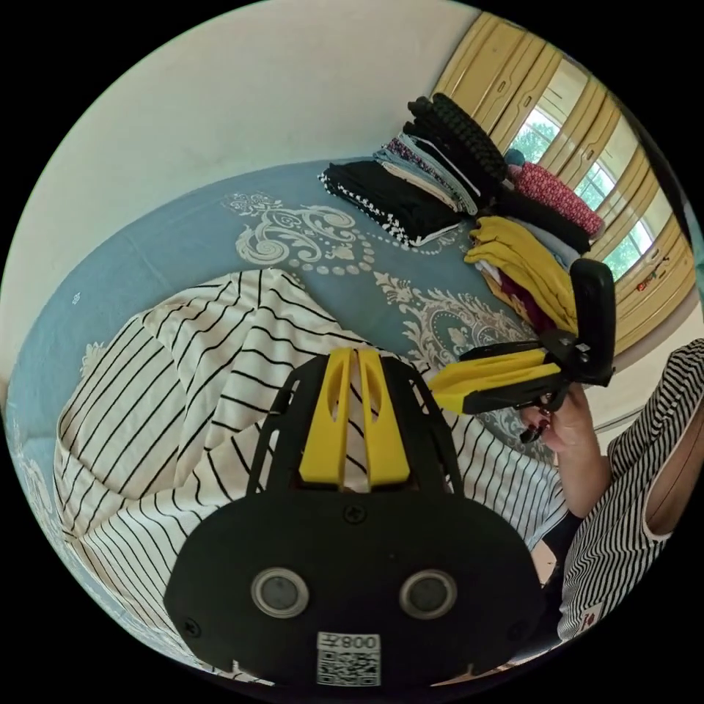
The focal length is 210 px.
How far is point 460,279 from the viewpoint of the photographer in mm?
483

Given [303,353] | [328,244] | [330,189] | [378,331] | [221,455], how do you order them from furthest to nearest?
[330,189], [328,244], [378,331], [303,353], [221,455]

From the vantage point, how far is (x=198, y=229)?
0.314 meters

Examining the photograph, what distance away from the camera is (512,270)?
1.493ft

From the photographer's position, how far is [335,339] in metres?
0.276

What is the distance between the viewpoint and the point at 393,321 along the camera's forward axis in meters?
0.346

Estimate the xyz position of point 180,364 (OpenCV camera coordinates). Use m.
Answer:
(-0.229, 0.009, 0.213)

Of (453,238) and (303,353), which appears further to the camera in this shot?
(453,238)

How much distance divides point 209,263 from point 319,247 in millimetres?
216

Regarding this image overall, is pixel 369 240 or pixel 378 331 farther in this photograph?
pixel 369 240

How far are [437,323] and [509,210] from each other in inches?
33.79

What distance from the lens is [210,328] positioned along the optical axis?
0.792 feet

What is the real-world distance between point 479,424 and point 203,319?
454 mm

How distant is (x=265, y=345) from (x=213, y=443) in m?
0.133

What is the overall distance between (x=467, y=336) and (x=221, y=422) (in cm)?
44.8

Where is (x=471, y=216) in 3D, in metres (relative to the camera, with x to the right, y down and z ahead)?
(0.527, -0.631, 0.700)

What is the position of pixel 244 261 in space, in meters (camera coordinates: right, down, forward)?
(-0.197, -0.174, 0.316)

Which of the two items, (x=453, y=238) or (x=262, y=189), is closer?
(x=262, y=189)

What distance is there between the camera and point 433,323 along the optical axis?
373 millimetres

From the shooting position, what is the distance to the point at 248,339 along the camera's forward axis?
0.242 metres

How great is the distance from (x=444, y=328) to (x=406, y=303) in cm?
8.8

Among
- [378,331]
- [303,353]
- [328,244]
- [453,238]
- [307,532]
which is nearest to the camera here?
[307,532]

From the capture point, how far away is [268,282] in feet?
0.972
